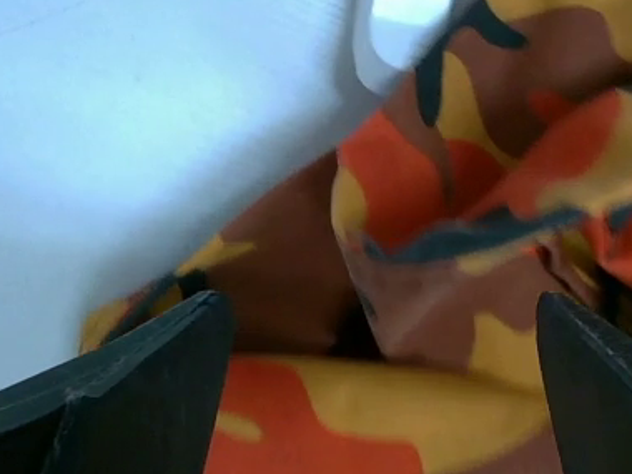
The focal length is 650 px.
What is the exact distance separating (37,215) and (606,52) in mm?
215

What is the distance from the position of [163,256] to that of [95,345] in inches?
1.55

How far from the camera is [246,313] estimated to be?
0.810 ft

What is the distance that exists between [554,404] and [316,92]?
15.5cm

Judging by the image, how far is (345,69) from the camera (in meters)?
0.244

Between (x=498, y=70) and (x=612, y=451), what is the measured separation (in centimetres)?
16.7

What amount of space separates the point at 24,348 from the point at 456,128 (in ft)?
0.589

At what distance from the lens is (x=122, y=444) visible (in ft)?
0.325

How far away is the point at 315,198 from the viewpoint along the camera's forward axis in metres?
0.233

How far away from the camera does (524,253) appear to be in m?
0.243

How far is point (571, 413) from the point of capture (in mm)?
115

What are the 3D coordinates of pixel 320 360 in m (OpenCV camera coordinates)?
(0.002, 0.042, 0.225)

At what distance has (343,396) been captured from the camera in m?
0.214

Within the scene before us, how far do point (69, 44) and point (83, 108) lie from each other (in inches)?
0.86

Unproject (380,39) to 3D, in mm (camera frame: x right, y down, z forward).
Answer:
(22, -67, 218)

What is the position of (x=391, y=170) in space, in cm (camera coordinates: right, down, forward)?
(2.5, -2.2, 21.3)

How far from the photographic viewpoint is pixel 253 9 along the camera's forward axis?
0.236m

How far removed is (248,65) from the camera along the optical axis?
0.240 meters
